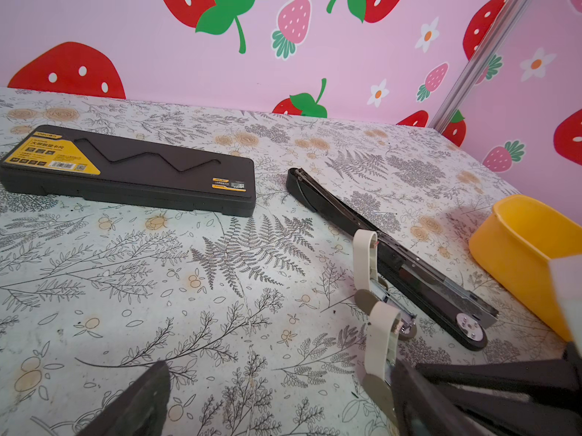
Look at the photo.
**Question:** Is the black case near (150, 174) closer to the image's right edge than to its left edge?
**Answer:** No

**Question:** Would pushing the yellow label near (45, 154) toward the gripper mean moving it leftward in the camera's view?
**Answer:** No

